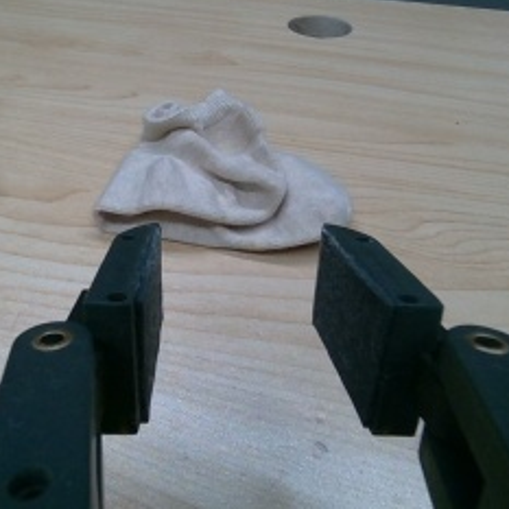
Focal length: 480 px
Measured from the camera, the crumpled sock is 197 mm away.
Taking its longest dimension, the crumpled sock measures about 95 mm.
